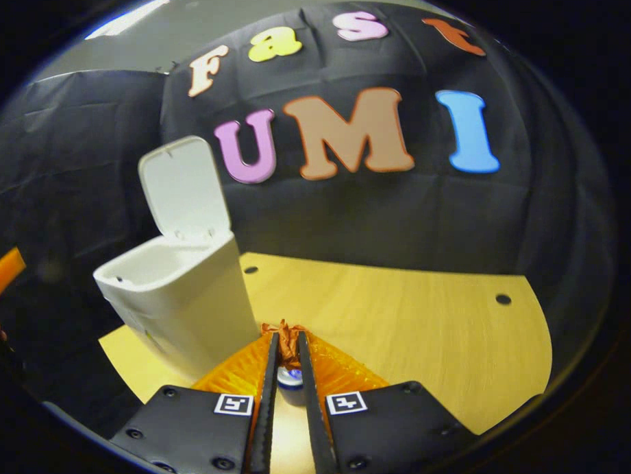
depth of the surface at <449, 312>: 18 in.
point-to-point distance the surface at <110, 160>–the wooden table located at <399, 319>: 50 in.
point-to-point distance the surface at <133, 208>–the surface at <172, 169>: 28 in.
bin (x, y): <180, 298>
